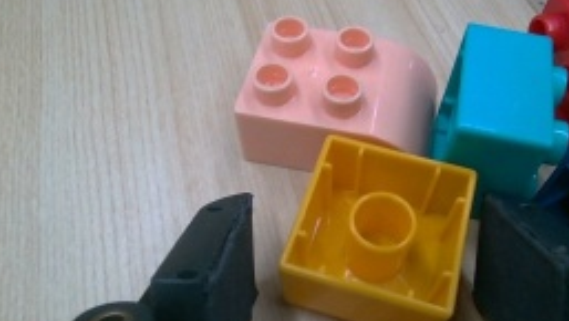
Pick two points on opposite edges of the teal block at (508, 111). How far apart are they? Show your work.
Physical size ≈ 4.2 cm
Endpoints: (474, 213), (535, 35)
Apparent size = √((535 − 474)² + (213 − 35)²) = 188 px
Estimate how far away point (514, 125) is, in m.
0.094
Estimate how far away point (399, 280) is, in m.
0.101
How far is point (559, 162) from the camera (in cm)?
9.7
